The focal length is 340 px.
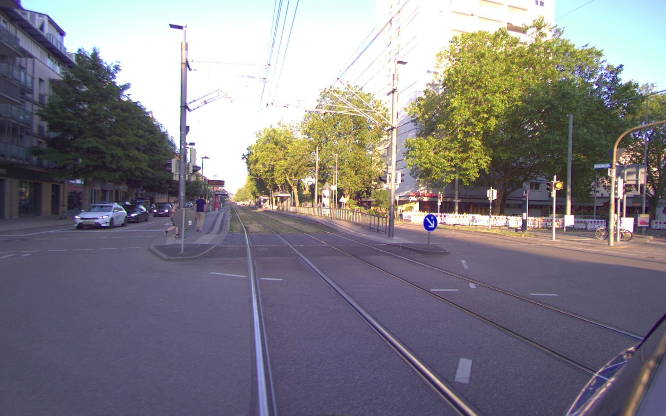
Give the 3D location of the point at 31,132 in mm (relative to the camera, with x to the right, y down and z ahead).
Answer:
(-23685, -5471, 27476)

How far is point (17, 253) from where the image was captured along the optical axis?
9.70 meters

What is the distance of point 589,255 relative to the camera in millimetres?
11326

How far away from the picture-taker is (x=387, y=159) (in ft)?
201

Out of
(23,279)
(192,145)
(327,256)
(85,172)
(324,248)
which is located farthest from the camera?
(85,172)

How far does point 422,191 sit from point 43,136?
45.6 metres

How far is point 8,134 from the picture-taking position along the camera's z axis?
2695 cm

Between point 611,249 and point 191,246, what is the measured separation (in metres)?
16.0

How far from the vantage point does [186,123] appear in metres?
14.4

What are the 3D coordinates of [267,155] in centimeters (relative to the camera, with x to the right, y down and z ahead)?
(-1226, -955, 6973)

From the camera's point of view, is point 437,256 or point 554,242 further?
point 554,242

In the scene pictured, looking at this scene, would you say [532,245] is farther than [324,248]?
Yes

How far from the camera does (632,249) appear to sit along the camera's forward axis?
48.4 feet

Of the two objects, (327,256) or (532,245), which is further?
(532,245)

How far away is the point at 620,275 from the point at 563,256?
10.0ft

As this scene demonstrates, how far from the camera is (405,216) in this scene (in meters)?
41.7

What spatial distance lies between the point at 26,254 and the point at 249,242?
653 centimetres

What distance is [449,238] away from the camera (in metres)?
17.0

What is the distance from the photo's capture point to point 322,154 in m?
54.3

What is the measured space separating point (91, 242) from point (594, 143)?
36.8 meters

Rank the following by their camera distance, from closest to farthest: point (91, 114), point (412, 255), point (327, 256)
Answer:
point (327, 256)
point (412, 255)
point (91, 114)

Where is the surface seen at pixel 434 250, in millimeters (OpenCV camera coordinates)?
(3397, 1434, 11060)

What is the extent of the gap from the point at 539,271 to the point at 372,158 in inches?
2045
